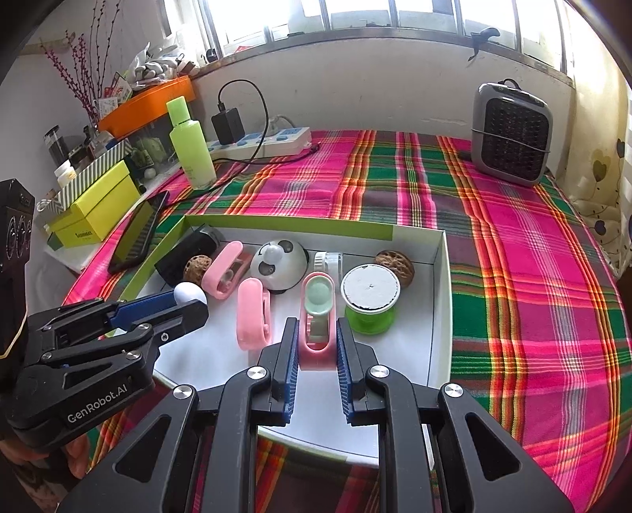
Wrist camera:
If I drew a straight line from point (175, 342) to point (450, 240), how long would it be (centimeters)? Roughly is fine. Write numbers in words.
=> Twenty-five centimetres
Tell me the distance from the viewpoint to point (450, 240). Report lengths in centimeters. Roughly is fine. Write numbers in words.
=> Nineteen centimetres
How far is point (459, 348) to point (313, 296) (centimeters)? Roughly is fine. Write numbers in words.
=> Ten centimetres
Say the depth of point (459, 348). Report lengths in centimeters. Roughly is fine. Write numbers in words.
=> Thirteen centimetres
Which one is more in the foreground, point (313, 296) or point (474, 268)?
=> Point (313, 296)
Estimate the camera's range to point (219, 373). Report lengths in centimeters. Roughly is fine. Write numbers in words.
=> Fourteen centimetres
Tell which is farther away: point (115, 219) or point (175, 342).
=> Point (115, 219)
